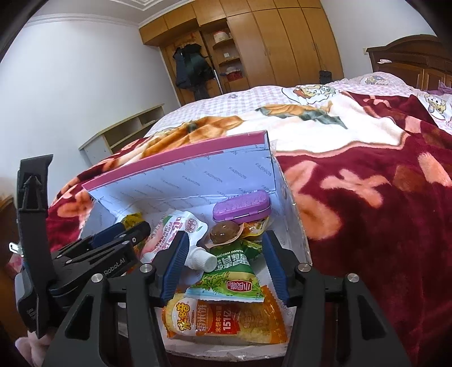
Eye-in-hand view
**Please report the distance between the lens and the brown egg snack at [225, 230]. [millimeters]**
The depth is 144 millimeters.

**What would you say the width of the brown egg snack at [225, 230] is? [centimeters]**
Somewhere near 3.0 centimeters.

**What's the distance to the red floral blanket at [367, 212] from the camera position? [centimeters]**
It's roughly 12.5 centimeters from the lens.

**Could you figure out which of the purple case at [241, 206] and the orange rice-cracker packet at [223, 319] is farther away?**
That's the purple case.

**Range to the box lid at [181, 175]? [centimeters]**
It's about 18.9 centimeters away.

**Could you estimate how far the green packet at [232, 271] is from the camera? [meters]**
0.110 meters, roughly.

